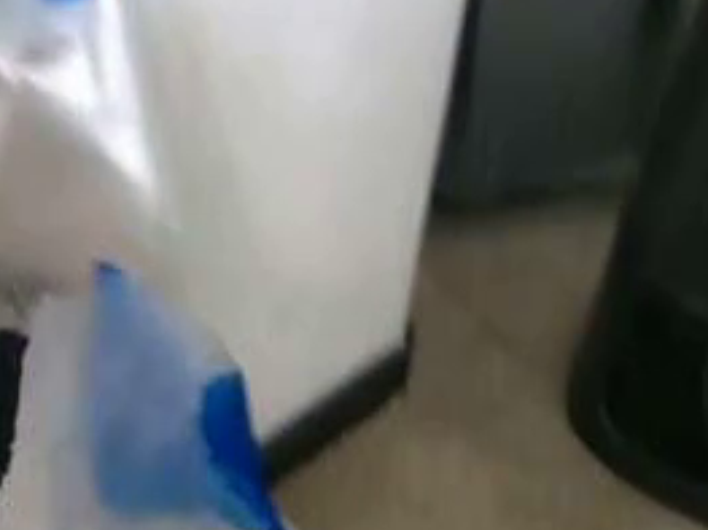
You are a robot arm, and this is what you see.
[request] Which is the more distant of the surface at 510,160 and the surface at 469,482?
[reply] The surface at 510,160
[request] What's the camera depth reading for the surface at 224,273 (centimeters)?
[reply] 65.2 cm
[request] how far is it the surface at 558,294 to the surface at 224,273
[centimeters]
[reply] 55.8 cm
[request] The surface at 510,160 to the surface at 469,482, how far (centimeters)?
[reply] 42.6 cm
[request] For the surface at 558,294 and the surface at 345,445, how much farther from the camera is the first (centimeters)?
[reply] 22.2 cm
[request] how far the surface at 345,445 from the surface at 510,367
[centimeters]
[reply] 22.3 cm
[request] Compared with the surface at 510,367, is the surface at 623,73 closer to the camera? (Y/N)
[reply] N
